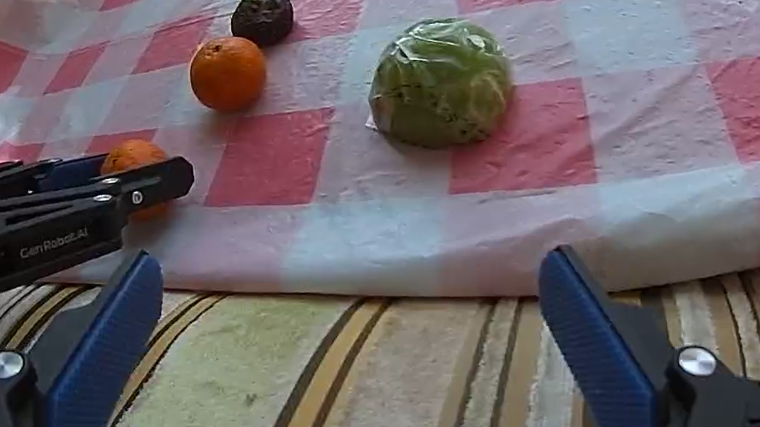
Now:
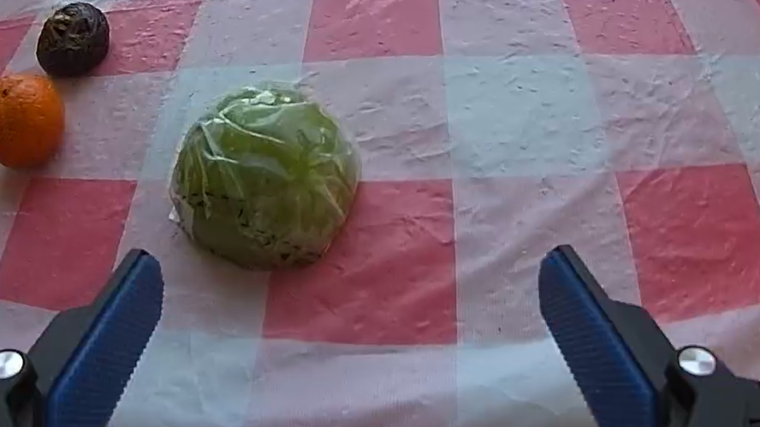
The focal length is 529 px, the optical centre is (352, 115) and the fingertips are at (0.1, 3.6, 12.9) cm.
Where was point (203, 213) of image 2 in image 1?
[402, 101]
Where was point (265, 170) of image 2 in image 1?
[448, 64]
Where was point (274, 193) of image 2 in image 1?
[455, 81]
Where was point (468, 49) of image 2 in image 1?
out of view
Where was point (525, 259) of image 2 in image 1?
[642, 124]
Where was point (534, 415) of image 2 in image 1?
[662, 223]
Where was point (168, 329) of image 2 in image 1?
[371, 199]
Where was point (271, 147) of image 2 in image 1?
[450, 49]
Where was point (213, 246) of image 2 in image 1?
[405, 137]
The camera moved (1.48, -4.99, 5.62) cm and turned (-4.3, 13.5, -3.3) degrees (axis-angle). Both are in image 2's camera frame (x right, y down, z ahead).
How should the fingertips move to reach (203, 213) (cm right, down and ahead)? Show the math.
Same point in image 1: (402, 101)
Lens distortion: small
Without the rotation = (402, 101) rotated by (4.3, -13.5, 3.3) degrees = (279, 60)
Disparity in y = 60 − 213 = -153 px
Pixels from centre = 60 − 115 = -55 px
Depth = (focal length × move down − pixels from centre × move ahead) ÷ disparity = (529 × (-4.99) − (-55) × 5.62) ÷ (-153) = (-2639.71 − (-309.1)) ÷ (-153) = -2330.61 ÷ (-153) = 15.2 cm
Right of the camera ≈ -4.5 cm
Down from the camera ≈ 2.9 cm
Offset = (right, down, depth) − fingertips = (-4.5, 2.9, 15.2) − (0.1, 3.6, 12.9) = (-4.6, -0.7, 2.3) cm
Between the fingers? no
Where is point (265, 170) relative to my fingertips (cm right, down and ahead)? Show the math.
Same point in image 1: (448, 64)
Lens distortion: small
Without the rotation = (448, 64) rotated by (4.3, -13.5, 3.3) degrees = (327, 27)
Disparity in y = 27 − 170 = -143 px
Pixels from centre = 27 − 115 = -88 px
Depth = (focal length × move down − pixels from centre × move ahead) ÷ disparity = (529 × (-4.99) − (-88) × 5.62) ÷ (-143) = (-2639.71 − (-494.56)) ÷ (-143) = -2145.15 ÷ (-143) = 15.0 cm
Right of the camera = (x − centre x) × depth ÷ focal length = (265 − 352) × 15.0 ÷ 529 = -2.5 cm
Down from the camera = (y − centre y) × depth ÷ focal length = (170 − 115) × 15.0 ÷ 529 = 1.6 cm
Offset = (right, down, depth) − fingertips = (-2.5, 1.6, 15.0) − (0.1, 3.6, 12.9) = (-2.6, -2.0, 2.1) cm
Between the fingers? no
